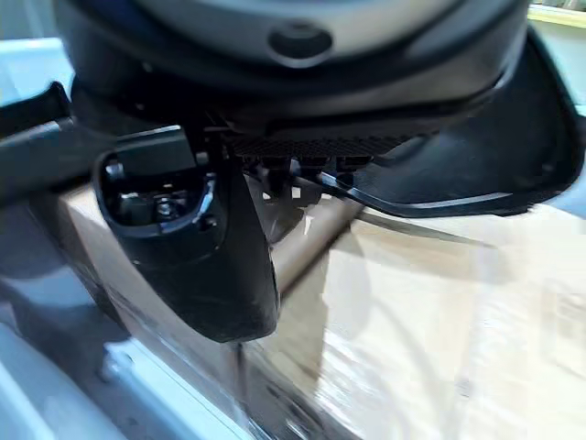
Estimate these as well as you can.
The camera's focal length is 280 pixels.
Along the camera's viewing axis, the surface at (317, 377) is 12.8 cm out.
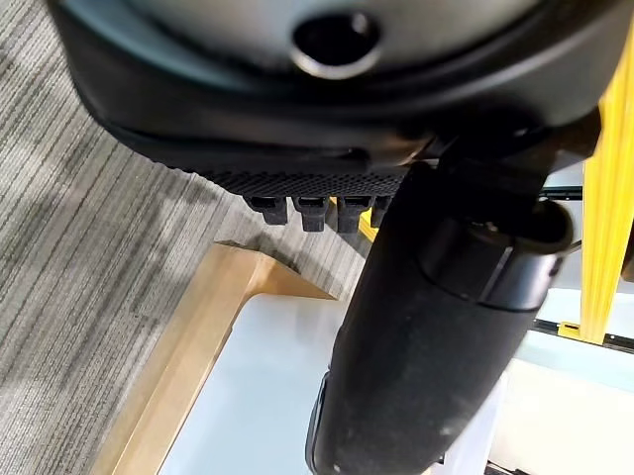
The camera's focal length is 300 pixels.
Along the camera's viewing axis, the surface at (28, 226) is 39.7 cm out.
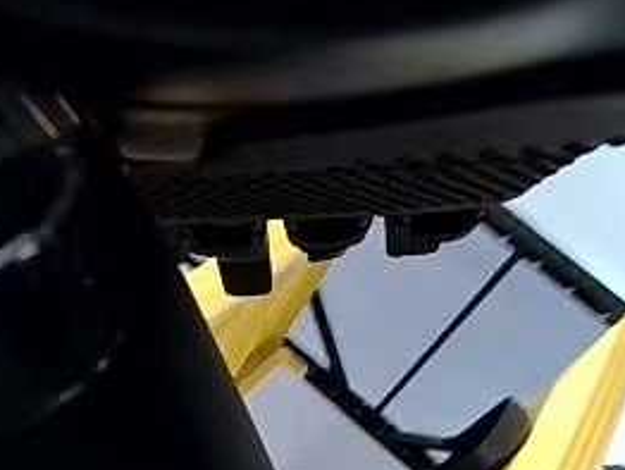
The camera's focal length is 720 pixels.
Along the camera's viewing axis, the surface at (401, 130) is 6.8 cm out.
